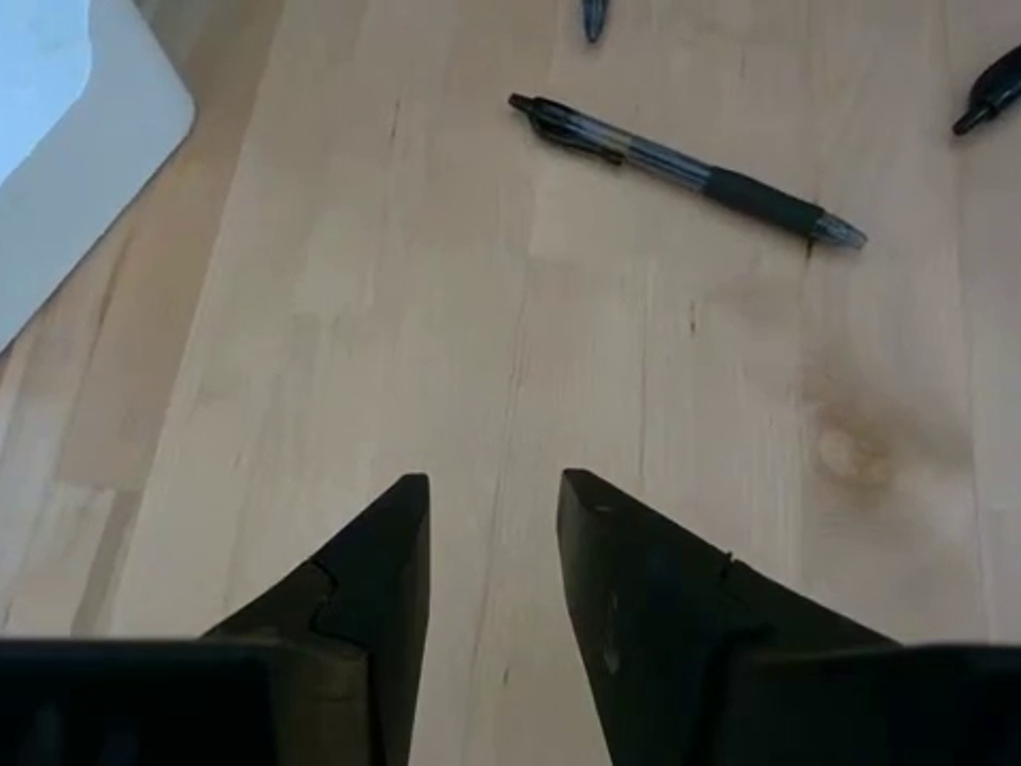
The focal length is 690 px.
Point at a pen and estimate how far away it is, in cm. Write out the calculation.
Position in the image: (564, 126)
Edge pixels: (511, 105), (864, 242)
Apparent size = √((864 - 511)² + (242 - 105)²) = 379 px
Real size ≈ 14.2 cm
Distance from the camera = focal length × real size / apparent size = 690 × 14.2 / 379 = 25.9 cm
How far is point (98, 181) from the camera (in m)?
0.309
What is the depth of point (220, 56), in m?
0.348
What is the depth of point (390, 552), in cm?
7.8
